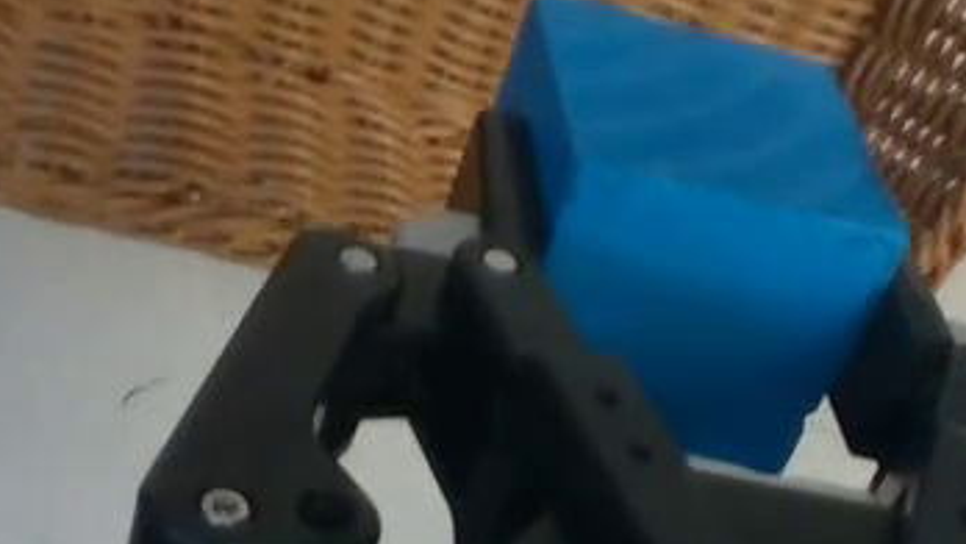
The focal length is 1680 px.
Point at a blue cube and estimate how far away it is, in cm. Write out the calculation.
Pixel: (728, 242)
Edges: (543, 199), (880, 292)
Size in the image = √((880 - 543)² + (292 - 199)²) = 350 px
Physical size ≈ 4.2 cm
Depth = focal length × physical size / size in the image = 1680 × 4.2 / 350 = 20.2 cm
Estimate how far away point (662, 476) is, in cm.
15.0
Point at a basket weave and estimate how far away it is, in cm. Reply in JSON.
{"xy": [198, 12], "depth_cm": 41.8}
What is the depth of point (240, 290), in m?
0.490
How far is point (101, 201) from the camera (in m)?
0.397
